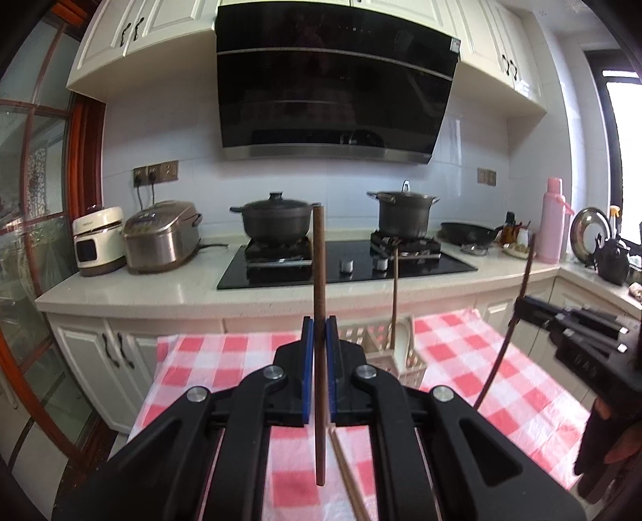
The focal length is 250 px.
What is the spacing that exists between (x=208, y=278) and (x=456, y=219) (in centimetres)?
126.5

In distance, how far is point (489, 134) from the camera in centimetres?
109.8

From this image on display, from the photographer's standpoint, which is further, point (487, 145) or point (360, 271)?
point (487, 145)

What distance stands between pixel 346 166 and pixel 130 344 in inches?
42.73

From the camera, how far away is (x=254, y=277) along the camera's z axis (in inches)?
25.93

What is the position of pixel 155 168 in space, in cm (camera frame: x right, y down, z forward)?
(-76.2, -44.2, 90.2)

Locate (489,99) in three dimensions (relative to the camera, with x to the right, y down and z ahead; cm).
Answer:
(94.5, -91.7, 90.0)

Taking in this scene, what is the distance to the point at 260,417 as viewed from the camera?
58 mm

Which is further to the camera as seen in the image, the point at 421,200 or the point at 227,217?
the point at 227,217

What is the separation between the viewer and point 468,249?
0.908 meters

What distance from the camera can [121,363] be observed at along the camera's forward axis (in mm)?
547

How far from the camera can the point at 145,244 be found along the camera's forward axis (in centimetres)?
64.4

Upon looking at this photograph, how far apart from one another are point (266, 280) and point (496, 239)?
120.5 cm

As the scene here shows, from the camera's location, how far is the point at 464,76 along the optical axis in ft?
2.457

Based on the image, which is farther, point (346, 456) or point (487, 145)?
point (487, 145)

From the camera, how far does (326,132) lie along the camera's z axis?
871 millimetres

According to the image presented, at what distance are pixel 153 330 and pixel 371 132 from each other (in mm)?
1026

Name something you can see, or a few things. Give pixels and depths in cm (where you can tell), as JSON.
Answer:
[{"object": "brown wooden chopstick", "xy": [319, 281]}, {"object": "red-checked table", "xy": [209, 360], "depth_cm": 46.4}, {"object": "glass-door cabinet", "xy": [36, 240]}]
